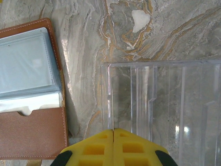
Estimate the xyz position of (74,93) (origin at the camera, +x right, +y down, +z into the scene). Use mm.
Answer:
(-43, 13, 158)

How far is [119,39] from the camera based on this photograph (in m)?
0.14

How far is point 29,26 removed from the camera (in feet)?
0.49

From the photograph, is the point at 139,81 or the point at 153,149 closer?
the point at 153,149

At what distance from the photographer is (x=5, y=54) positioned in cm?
15.2

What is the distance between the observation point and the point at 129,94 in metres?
0.14

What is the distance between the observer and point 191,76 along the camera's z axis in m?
0.13

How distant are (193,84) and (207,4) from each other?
0.07 meters

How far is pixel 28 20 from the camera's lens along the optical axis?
0.16m

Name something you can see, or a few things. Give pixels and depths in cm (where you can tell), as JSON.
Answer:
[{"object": "credit cards", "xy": [36, 103], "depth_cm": 16.1}, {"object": "pale blue-grey plastic sleeves", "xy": [28, 62], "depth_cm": 14.7}, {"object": "clear see-through plastic tray", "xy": [162, 97]}]

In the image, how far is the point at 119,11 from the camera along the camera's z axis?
13.6 centimetres

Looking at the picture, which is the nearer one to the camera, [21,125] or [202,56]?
[202,56]

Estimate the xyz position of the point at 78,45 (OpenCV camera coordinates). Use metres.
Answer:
(-0.036, -0.042, 0.150)

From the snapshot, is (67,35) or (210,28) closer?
(210,28)

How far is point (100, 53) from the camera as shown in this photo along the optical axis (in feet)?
0.48

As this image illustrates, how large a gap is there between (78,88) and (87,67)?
0.03 m

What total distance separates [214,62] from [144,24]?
2.96 inches

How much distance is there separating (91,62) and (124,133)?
0.299 ft
